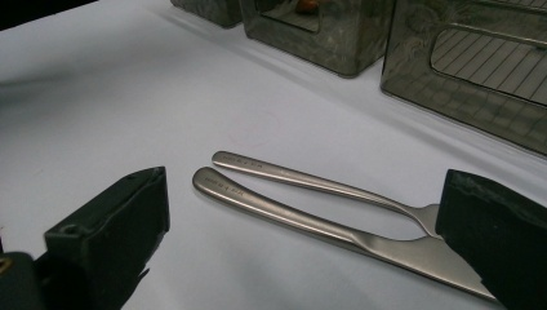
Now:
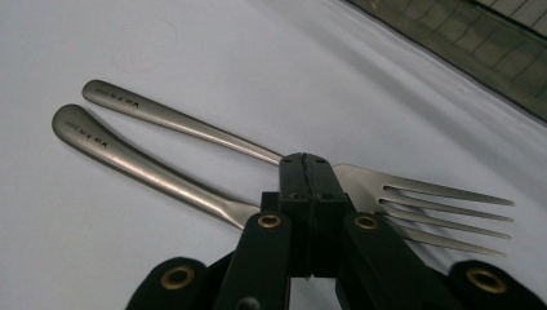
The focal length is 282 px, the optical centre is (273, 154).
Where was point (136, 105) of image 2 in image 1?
[259, 166]
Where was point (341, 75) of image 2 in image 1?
[414, 144]
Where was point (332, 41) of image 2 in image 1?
[400, 124]
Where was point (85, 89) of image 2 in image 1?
[215, 157]
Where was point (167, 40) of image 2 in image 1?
[273, 125]
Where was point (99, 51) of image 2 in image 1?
[220, 132]
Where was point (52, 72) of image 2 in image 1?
[183, 147]
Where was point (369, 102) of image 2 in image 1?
[442, 160]
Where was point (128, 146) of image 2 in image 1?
[258, 195]
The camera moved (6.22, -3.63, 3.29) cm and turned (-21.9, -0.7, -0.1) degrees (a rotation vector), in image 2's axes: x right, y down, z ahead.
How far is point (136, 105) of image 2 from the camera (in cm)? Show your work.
In image 1: (259, 166)
Lens distortion: small
With the camera's turn undone = (259, 166) rotated by (21.9, 0.7, 0.1) degrees = (262, 54)
Shift in x = 262 - 136 = 126 px
Pixels from centre = 262 - 273 = -11 px
Depth = (focal length * move right - pixels from centre * move ahead) / shift = (282 * 6.22 - (-11) * 3.29) / 126 = (1754.04 - (-36.19)) / 126 = 1790.23 / 126 = 14.2 cm
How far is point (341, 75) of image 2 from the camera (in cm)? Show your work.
In image 1: (414, 144)
Lens distortion: small
With the camera's turn undone = (414, 144) rotated by (21.9, 0.7, 0.1) degrees = (432, 29)
Shift in x = 432 - 341 = 91 px
Pixels from centre = 432 - 273 = 159 px
Depth = (focal length * move right - pixels from centre * move ahead) / shift = (282 * 6.22 - 159 * 3.29) / 91 = (1754.04 - 523.11) / 91 = 1230.93 / 91 = 13.5 cm
